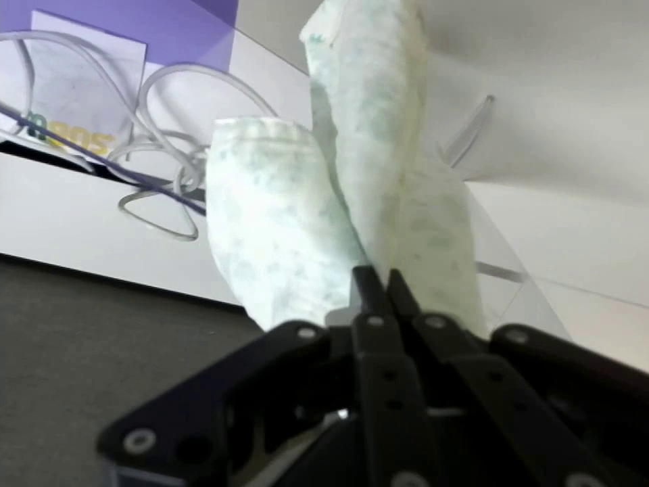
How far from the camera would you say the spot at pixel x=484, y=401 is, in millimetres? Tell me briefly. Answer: Roughly 93 mm from the viewpoint.
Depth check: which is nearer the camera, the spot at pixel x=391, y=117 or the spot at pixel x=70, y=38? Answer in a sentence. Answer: The spot at pixel x=391, y=117 is the nearer one.
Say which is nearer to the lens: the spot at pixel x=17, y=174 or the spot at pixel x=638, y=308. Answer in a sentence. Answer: The spot at pixel x=17, y=174 is closer.
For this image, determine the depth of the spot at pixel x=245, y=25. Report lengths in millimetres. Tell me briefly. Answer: 572 mm, roughly.
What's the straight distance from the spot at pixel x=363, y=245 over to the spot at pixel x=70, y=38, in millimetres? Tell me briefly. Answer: Close to 546 mm.
